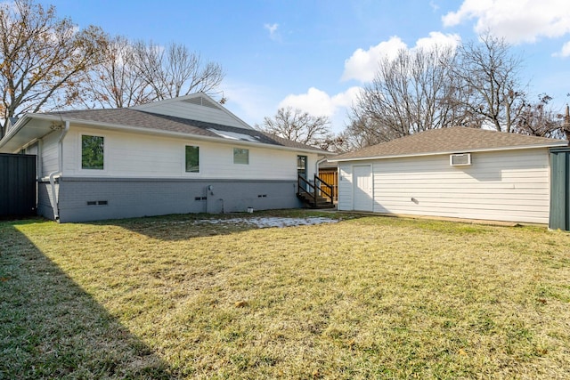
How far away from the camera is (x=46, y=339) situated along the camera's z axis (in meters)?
2.23

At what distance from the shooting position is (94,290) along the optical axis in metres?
3.22

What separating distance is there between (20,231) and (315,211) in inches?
354

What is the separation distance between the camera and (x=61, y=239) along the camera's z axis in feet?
19.4

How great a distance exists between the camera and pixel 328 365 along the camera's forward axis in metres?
1.93

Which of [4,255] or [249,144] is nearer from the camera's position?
[4,255]

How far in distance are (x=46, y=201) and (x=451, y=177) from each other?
12731mm

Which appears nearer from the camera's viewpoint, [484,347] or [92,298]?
[484,347]

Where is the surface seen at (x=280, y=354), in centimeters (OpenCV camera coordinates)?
(-3, 111, 205)

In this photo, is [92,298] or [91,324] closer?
[91,324]

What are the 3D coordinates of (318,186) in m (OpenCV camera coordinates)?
(1.67, -0.18, 15.28)

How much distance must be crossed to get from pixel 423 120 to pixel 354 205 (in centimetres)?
1345

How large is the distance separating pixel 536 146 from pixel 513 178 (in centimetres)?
99

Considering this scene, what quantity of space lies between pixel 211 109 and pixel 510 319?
43.8ft

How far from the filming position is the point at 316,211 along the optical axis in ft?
40.2

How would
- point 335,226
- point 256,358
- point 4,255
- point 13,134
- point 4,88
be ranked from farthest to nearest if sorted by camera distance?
point 4,88, point 13,134, point 335,226, point 4,255, point 256,358

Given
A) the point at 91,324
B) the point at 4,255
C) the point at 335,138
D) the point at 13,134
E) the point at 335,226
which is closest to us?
the point at 91,324

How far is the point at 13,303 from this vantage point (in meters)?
2.86

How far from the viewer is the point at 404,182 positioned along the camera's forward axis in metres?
10.6

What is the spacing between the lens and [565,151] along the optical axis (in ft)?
22.8

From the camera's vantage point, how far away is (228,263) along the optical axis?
429 centimetres

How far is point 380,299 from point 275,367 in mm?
1454

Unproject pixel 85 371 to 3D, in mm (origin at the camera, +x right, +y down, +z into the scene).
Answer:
(-1215, 1109, 1867)
